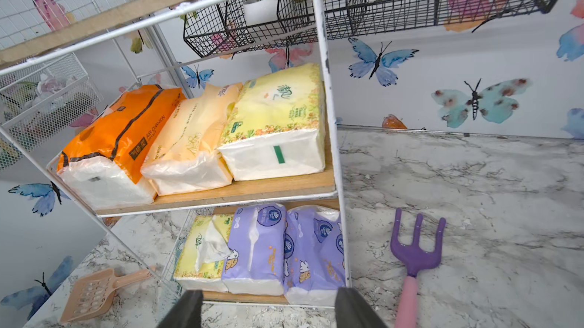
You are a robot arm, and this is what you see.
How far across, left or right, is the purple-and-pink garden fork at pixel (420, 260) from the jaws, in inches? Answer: Right 9.6 inches.
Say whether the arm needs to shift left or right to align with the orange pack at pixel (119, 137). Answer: Left.
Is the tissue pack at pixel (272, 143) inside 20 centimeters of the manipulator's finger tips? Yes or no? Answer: Yes.
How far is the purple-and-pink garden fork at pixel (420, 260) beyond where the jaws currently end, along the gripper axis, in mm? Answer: 223 millimeters.
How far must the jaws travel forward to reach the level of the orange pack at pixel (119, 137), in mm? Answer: 180 millimeters.
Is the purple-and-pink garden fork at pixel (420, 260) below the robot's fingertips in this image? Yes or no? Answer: No.
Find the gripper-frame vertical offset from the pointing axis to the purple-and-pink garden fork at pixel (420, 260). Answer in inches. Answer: Down 8.3 inches.
